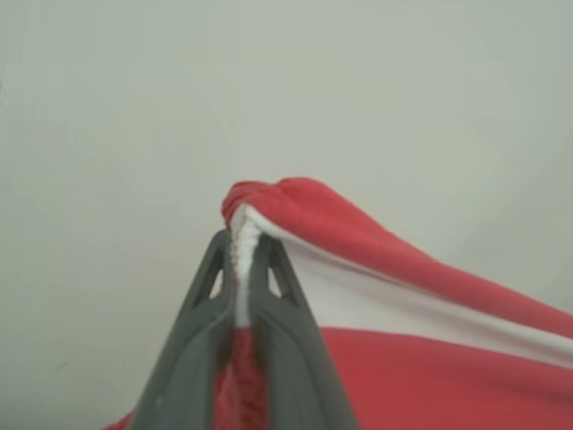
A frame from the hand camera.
### Can you tell how far point x=39, y=78 is from the camera?
Roughly 32.8 centimeters.

### How far away does point x=65, y=325 sit from the point where this was shot?
Looks like 42.2 centimeters.

### What's farther from the viewpoint: point x=173, y=125 or point x=68, y=408?
Point x=68, y=408 is the farther one.

### How far back from the lens is point x=292, y=40?
Roughly 38.7 centimeters.

